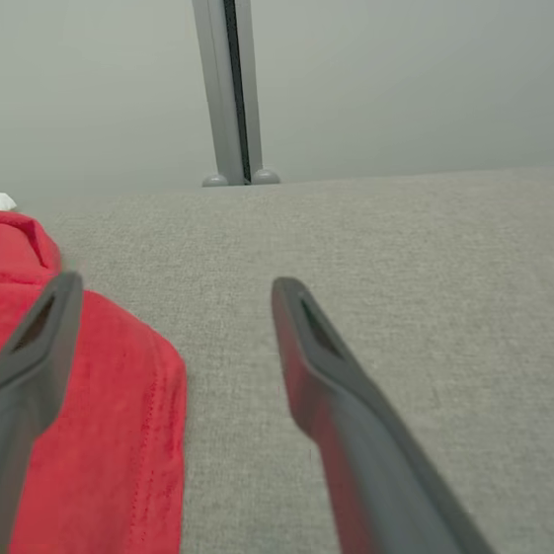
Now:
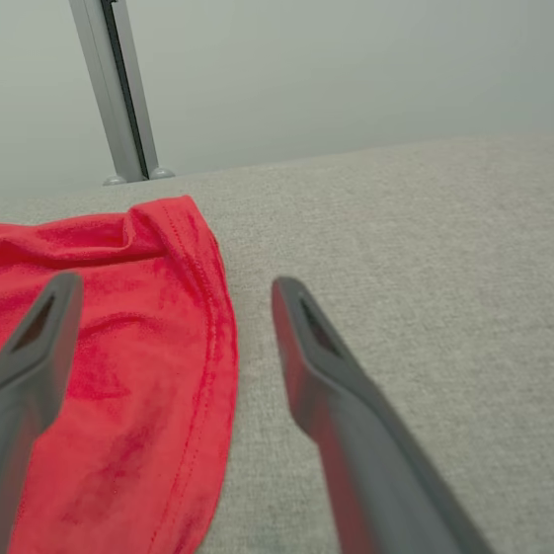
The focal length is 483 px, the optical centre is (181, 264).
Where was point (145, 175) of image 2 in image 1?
[246, 175]
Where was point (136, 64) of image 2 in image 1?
[253, 61]
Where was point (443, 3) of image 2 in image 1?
out of view
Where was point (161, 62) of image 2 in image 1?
[279, 60]
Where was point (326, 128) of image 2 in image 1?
[452, 140]
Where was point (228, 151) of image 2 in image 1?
[339, 157]
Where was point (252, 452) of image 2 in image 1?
hidden
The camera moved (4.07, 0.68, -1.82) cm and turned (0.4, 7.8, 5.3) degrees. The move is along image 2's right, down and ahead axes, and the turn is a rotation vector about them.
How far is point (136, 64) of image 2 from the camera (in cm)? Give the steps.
Match in image 1: (253, 61)
Lens distortion: small
Without the rotation = (253, 61) rotated by (-0.4, -7.8, -5.3) degrees = (168, 64)
Shift in x = 168 − 136 = 32 px
Pixels from centre = 168 − 181 = -13 px
Depth = (focal length × move right − pixels from centre × move ahead) / shift = (483 × 4.07 − (-13) × (-1.82)) / 32 = (1965.81 − 23.66) / 32 = 1942.15 / 32 = 60.7 cm
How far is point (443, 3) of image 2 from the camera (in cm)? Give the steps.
Match in image 1: out of view, so can't triangulate
Estimated depth ≈ 54.0 cm
